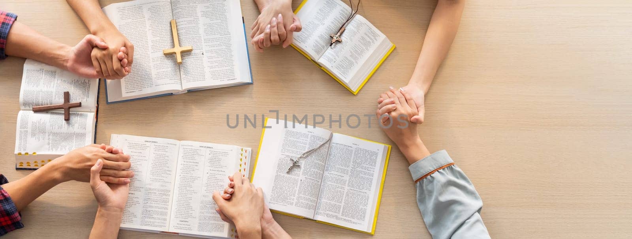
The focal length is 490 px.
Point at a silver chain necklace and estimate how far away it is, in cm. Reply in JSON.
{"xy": [306, 153], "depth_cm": 103.2}
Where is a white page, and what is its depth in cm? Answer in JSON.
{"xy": [149, 180], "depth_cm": 101.5}
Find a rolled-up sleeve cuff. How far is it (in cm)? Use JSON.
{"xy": [429, 165], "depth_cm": 102.4}
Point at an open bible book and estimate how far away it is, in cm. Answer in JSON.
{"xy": [322, 174], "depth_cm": 104.0}
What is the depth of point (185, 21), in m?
1.055
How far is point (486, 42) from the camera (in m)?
1.094
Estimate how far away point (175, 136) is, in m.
1.036
